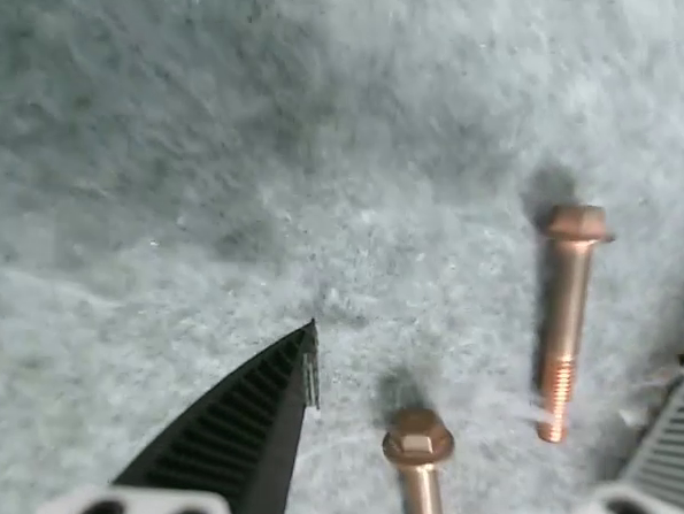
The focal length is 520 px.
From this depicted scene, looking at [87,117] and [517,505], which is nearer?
[87,117]

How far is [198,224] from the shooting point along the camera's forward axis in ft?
0.457

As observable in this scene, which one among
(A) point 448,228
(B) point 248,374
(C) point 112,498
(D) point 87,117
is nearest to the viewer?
(C) point 112,498

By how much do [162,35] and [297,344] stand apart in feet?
0.280

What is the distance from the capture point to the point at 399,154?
148 millimetres

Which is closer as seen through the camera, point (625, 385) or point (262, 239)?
point (262, 239)

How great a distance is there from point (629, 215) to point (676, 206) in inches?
0.70

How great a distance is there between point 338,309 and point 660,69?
0.126 meters

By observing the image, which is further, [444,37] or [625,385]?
[625,385]

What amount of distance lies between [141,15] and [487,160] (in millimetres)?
101

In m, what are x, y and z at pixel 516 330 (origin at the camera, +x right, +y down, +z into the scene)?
(0.055, 0.023, 0.161)

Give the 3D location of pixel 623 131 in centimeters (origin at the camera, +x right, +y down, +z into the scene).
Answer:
(8.8, -3.9, 16.2)

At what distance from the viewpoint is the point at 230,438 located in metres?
0.092

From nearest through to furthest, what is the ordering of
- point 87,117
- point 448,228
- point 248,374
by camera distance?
point 248,374
point 87,117
point 448,228

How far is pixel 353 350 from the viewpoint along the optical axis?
0.151 m

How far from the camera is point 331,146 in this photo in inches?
5.68

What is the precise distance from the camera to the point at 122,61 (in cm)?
13.2

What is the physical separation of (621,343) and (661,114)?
2.92 inches

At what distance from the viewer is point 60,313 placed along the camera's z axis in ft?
0.441

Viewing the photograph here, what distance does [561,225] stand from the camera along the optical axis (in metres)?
0.148

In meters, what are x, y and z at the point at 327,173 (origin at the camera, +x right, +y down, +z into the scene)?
(-0.004, -0.023, 0.145)

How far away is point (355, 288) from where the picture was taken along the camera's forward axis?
0.149 m

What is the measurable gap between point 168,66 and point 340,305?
0.256ft
